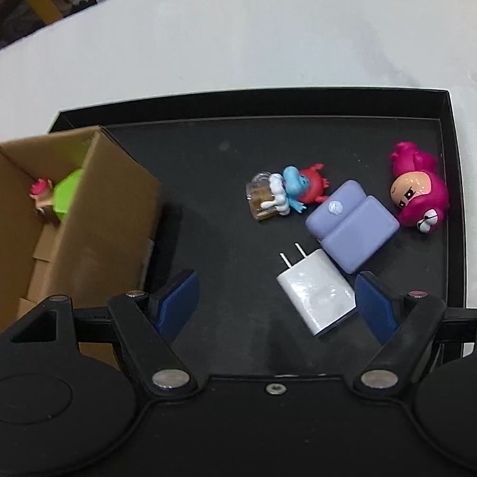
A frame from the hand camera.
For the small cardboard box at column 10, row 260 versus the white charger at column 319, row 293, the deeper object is the small cardboard box.
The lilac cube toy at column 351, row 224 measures 4.4 cm across.
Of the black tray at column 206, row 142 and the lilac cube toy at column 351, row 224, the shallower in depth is the lilac cube toy.
